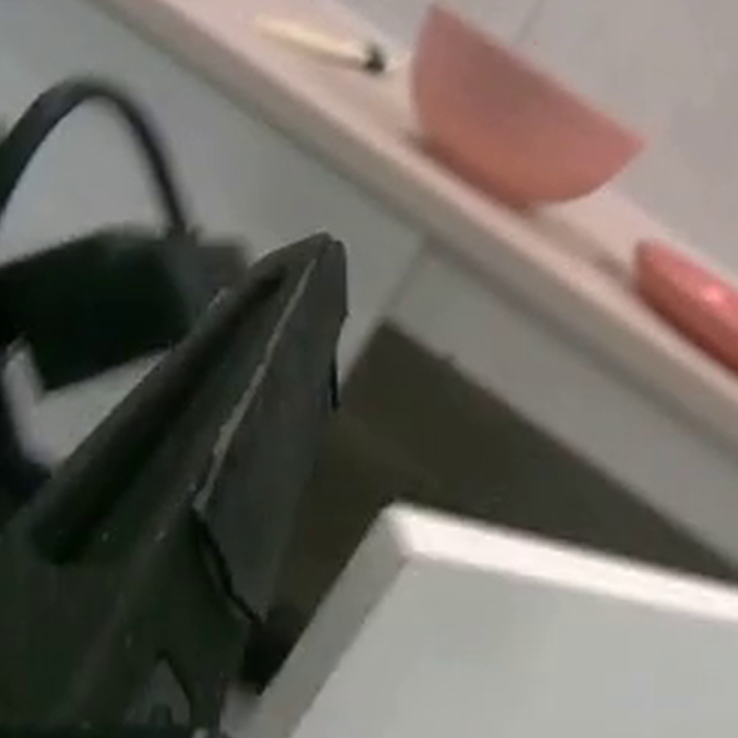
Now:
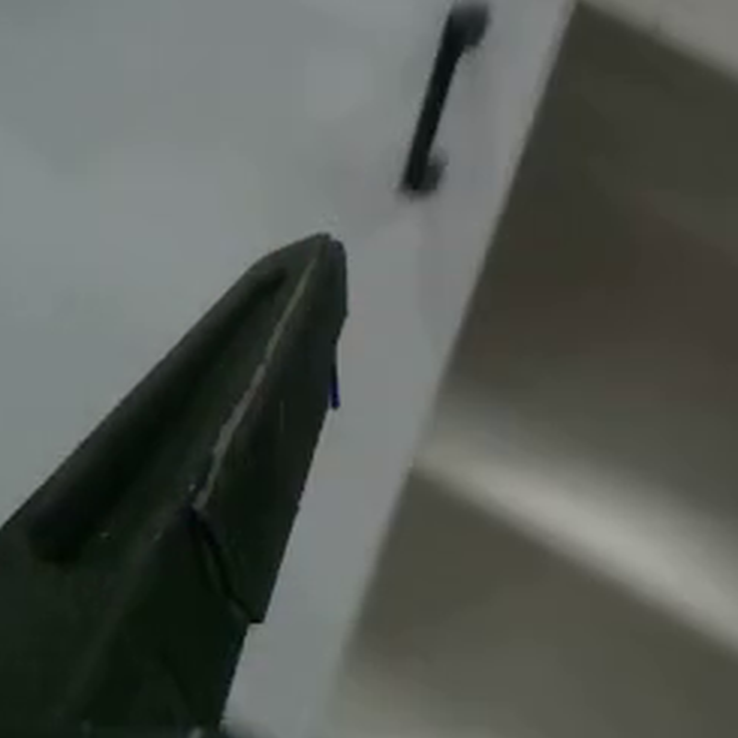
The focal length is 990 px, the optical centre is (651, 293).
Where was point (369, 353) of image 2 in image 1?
hidden
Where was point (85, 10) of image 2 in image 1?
out of view
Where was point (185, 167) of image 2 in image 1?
out of view
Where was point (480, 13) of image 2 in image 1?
hidden
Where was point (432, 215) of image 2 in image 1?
hidden
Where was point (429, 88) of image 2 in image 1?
hidden
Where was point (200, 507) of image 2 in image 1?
on the gripper
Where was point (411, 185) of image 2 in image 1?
hidden
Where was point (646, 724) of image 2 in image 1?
out of view
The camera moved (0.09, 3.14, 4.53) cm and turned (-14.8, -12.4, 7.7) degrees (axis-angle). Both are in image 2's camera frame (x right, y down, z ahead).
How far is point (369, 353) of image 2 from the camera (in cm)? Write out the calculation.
In image 1: hidden, so can't triangulate
Depth by eye ≈ 57.0 cm
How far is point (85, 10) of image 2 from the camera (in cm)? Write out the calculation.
In image 1: out of view, so can't triangulate
Depth by eye ≈ 54.7 cm
